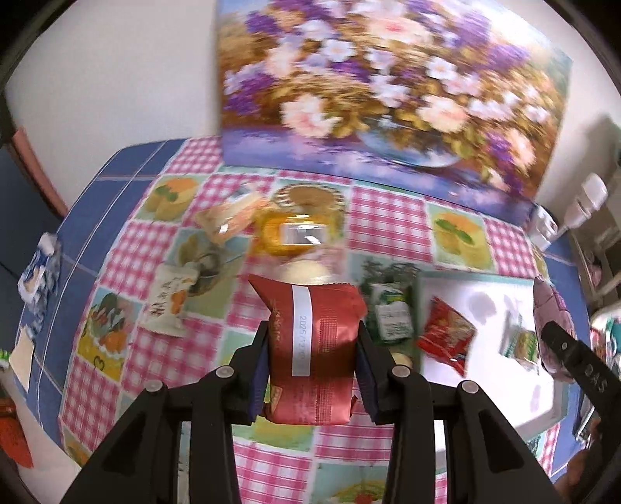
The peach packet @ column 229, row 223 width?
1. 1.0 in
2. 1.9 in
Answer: 2.
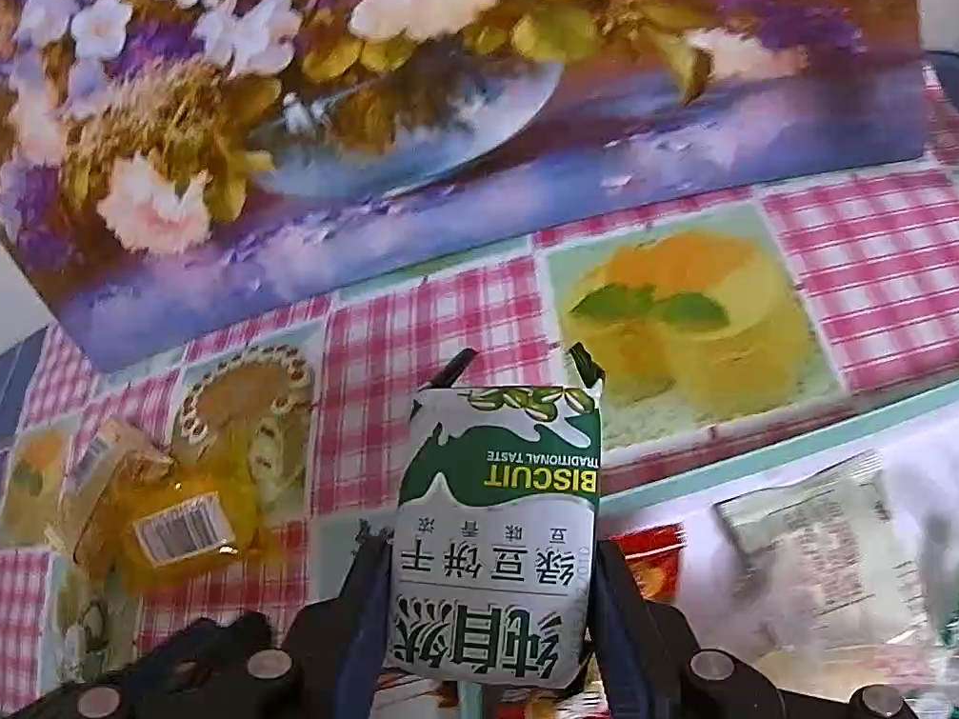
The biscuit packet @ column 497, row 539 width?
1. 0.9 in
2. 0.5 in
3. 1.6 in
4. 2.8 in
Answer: 3.
